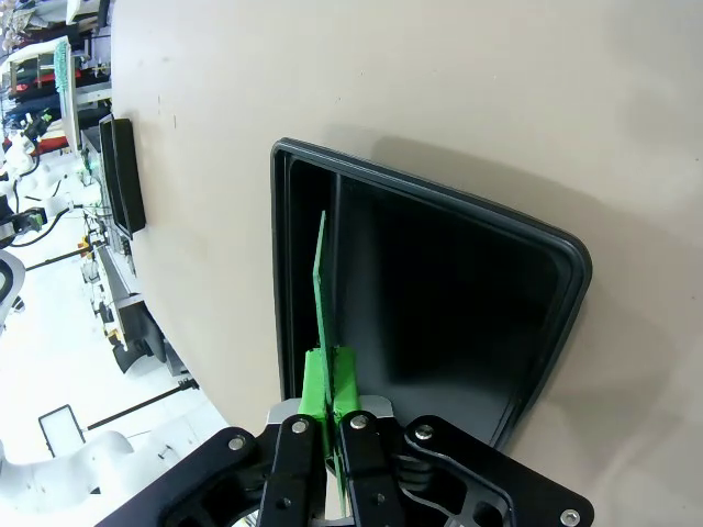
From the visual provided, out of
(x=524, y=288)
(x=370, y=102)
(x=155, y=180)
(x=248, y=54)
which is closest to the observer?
(x=524, y=288)

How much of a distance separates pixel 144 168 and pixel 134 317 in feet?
8.310

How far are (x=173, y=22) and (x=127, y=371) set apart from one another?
366.3cm

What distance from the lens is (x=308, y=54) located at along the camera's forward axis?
0.584ft

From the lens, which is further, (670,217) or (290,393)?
(290,393)

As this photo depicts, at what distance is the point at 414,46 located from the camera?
0.134m

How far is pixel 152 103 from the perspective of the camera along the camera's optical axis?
381mm

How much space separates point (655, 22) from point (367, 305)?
0.173 m

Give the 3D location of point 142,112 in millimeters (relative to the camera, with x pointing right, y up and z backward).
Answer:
(-262, 200, -418)

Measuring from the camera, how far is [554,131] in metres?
0.108

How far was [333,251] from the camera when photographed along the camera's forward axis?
0.205 m

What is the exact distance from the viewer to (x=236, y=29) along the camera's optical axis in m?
0.218

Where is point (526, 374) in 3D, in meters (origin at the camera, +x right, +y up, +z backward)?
(0.053, -0.031, -0.112)

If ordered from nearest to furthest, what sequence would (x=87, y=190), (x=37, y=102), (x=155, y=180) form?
1. (x=155, y=180)
2. (x=87, y=190)
3. (x=37, y=102)

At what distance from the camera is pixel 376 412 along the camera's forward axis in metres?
0.116

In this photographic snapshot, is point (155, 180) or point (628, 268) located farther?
point (155, 180)

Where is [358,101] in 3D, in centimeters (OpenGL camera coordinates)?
(0.2, 7.6, -16.4)

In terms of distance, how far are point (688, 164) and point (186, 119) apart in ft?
1.162

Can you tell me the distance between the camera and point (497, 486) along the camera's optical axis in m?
0.078

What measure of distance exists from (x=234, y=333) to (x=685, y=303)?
0.348 metres

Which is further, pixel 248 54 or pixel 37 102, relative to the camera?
pixel 37 102

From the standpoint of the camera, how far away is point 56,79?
159.5 centimetres

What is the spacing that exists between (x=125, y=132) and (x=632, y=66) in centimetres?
56.4
